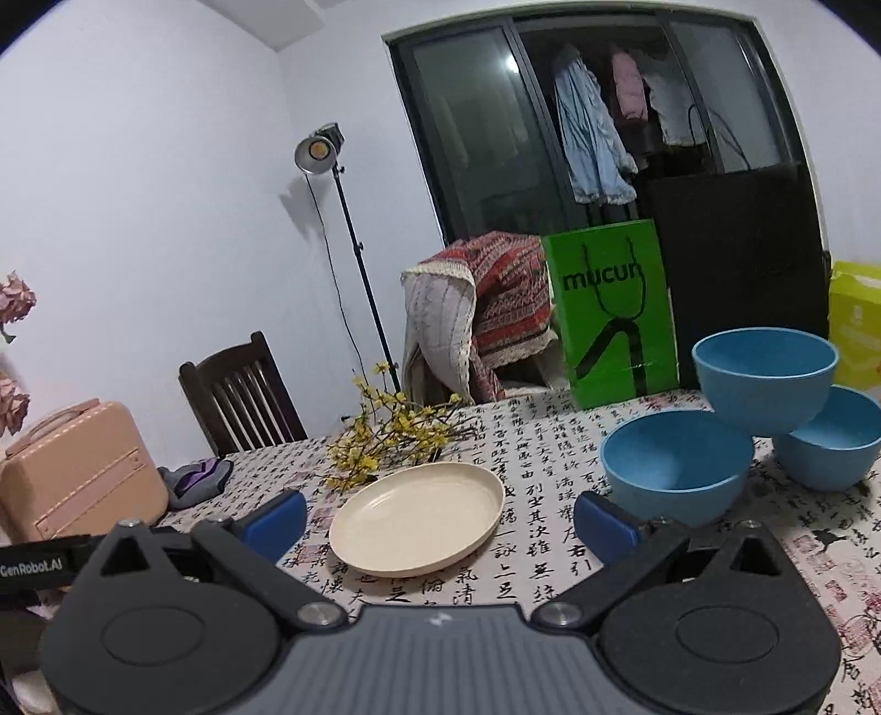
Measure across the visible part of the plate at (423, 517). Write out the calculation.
Real span ≈ 19.7 cm
Opposite edges: (331, 547), (504, 493)
Span in the image = √((504 − 331)² + (547 − 493)²) = 181 px
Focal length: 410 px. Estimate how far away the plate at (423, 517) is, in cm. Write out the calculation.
Depth = focal length × real span / span in the image = 410 × 19.7 / 181 = 44.6 cm
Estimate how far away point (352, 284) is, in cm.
192.3
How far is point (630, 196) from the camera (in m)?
2.210
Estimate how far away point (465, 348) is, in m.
1.053
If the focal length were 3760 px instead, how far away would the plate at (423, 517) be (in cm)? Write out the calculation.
Depth = focal length × real span / span in the image = 3760 × 19.7 / 181 = 409.2 cm
